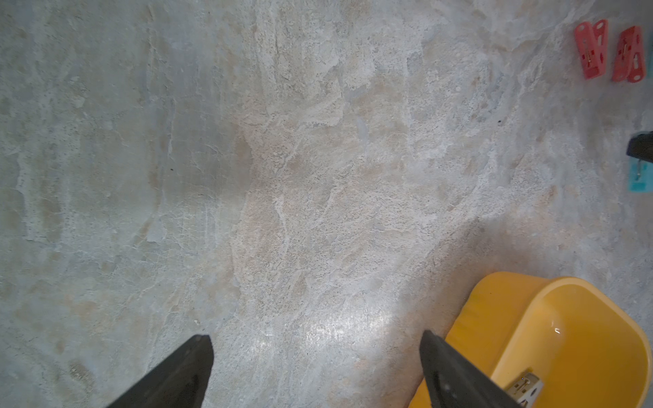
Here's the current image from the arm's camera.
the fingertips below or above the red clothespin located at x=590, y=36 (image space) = below
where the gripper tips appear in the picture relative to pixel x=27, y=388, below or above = above
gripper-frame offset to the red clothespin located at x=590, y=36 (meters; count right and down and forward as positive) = [0.30, -0.13, 0.24]
